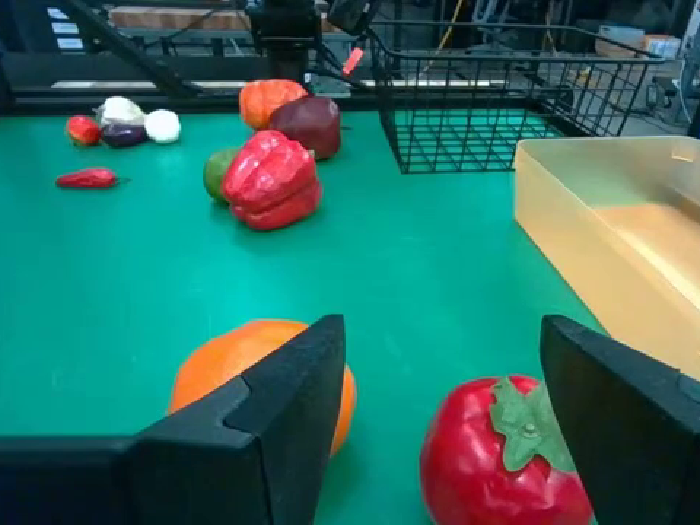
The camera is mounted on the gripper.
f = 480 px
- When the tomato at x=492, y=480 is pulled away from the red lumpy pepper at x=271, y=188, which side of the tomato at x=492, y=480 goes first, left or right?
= right
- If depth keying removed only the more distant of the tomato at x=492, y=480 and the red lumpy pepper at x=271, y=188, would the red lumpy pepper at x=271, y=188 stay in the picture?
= no
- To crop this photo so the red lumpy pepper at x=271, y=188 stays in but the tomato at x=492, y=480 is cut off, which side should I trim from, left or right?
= right
